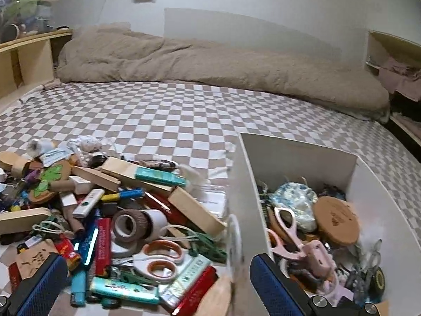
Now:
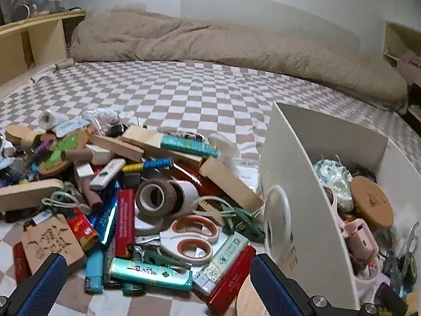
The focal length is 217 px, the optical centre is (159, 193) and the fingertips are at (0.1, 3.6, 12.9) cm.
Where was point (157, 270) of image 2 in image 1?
[130, 287]
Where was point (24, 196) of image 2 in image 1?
[16, 222]
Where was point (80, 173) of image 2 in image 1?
[64, 202]
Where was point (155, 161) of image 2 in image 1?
[130, 192]
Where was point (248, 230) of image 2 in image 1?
[210, 252]
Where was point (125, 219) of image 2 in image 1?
[103, 244]
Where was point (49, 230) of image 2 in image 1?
[39, 253]
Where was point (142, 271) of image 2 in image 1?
[117, 288]
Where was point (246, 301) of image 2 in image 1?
[205, 313]
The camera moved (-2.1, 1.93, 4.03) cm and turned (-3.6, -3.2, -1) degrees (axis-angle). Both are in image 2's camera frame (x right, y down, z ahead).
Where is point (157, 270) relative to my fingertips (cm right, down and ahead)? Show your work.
Match in image 1: (130, 287)
Lens distortion: too large to triangulate
Depth by eye ≈ 20.1 cm
Right of the camera ≈ -0.2 cm
Down from the camera ≈ 7.5 cm
From the fingertips = (right, down, depth) − fingertips = (-0.2, 7.5, 20.1) − (0.1, 3.6, 12.9) = (-0.3, 3.9, 7.2) cm
If I closed now, would that point be between the fingertips? no
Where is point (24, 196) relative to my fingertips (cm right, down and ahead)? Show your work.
Match in image 1: (16, 222)
Lens distortion: too large to triangulate
Depth by eye ≈ 25.2 cm
Right of the camera ≈ -18.3 cm
Down from the camera ≈ 0.4 cm
From the fingertips = (right, down, depth) − fingertips = (-18.3, 0.4, 25.2) − (0.1, 3.6, 12.9) = (-18.4, -3.2, 12.3) cm
If I closed now, would that point be between the fingertips? no
